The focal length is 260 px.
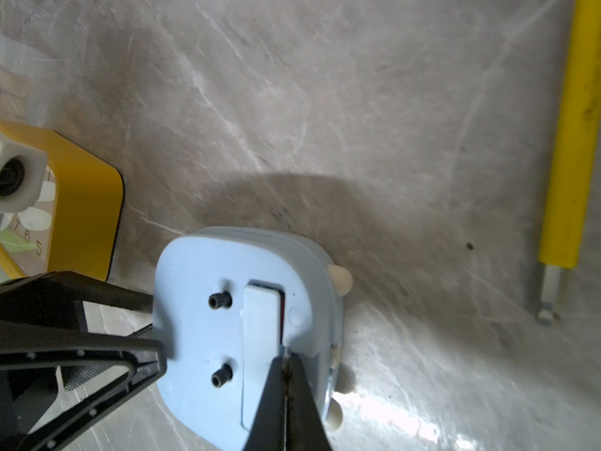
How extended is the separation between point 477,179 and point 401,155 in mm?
30

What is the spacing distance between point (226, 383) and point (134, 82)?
203 mm

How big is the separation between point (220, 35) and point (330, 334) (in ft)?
0.546

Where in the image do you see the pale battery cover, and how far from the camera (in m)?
(259, 345), 0.100 m

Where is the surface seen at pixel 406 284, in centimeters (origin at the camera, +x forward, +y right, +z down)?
(11.7, 4.6, 2.4)

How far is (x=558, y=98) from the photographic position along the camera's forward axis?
0.096 metres

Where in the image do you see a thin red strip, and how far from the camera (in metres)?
[282,314], 0.097 metres

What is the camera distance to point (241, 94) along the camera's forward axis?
148 millimetres

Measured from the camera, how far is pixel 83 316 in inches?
6.12

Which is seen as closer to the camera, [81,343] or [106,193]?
[81,343]

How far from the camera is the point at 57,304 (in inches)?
5.66

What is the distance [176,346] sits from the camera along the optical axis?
0.397 feet

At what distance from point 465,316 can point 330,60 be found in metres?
0.122

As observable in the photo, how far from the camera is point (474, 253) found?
107mm

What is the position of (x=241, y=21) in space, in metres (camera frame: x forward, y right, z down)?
(0.146, -0.034, -0.109)

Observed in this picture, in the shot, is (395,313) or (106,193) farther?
(106,193)

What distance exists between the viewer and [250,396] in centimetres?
10.4

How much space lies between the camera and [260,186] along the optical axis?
0.475ft

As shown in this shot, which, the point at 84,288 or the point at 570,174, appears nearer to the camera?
the point at 570,174

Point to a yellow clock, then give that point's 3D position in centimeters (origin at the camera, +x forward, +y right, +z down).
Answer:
(85,203), at (17.2, -15.2, -1.4)
